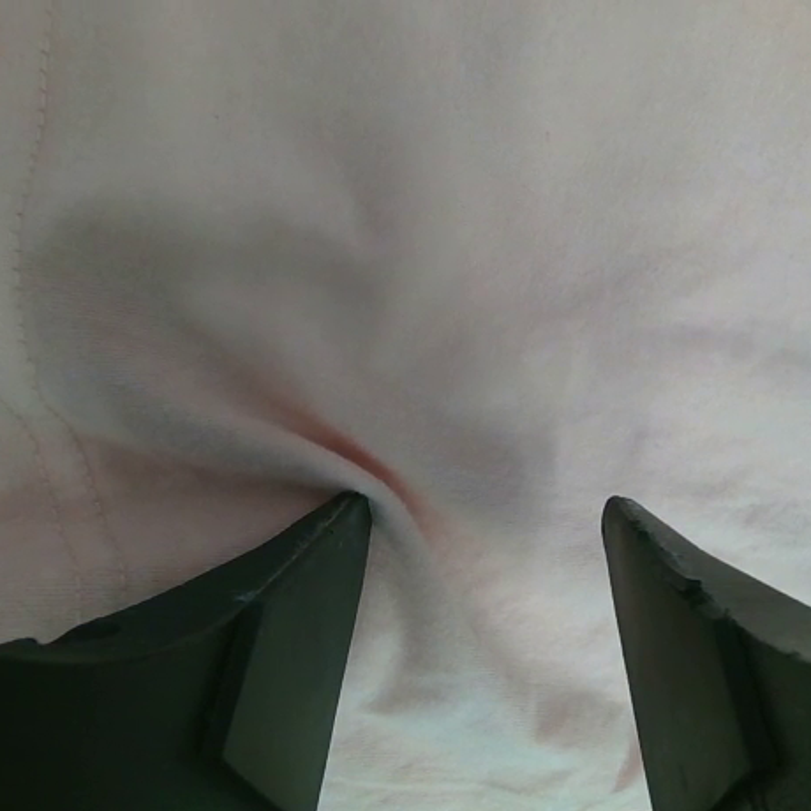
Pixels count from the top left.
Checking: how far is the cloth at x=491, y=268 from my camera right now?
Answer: about 14.6 centimetres
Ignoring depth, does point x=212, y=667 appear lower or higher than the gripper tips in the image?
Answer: lower
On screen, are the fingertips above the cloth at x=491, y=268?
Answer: no
